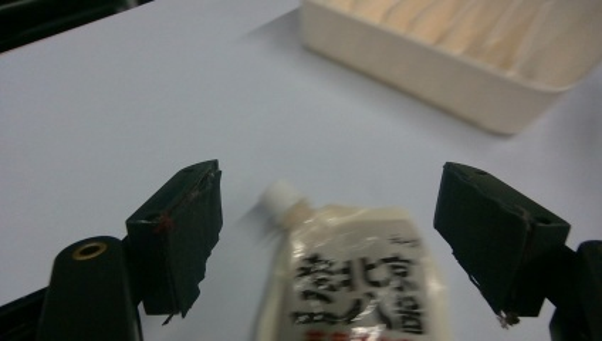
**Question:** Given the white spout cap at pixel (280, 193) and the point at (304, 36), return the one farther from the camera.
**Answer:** The point at (304, 36)

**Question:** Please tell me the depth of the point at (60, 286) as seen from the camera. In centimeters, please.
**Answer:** About 5.7 centimeters

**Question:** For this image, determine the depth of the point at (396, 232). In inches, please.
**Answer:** About 6.5 inches

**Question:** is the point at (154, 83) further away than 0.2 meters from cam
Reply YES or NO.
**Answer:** YES

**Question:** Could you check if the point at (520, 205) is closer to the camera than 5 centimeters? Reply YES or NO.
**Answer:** NO

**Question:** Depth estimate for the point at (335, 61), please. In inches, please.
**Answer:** About 11.6 inches

